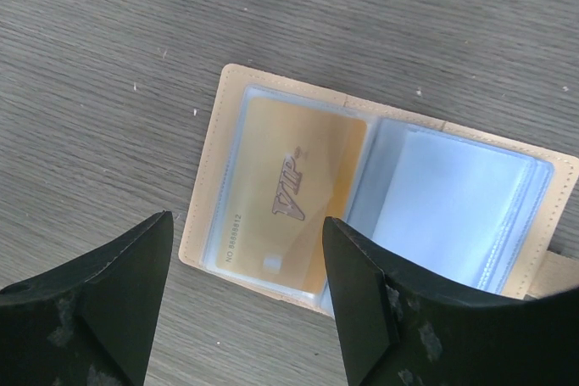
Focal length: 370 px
[INFO] sideways move to the gold card located at (290, 182): right by 2.2 centimetres
[INFO] forward distance from the jaw tips along the tool axis to the beige card holder located at (317, 136): 4.4 centimetres
[INFO] the gold card located at (290, 182) distance along gripper axis: 3.1 centimetres
[INFO] the beige card holder located at (317, 136) side relative to gripper (left/right): right
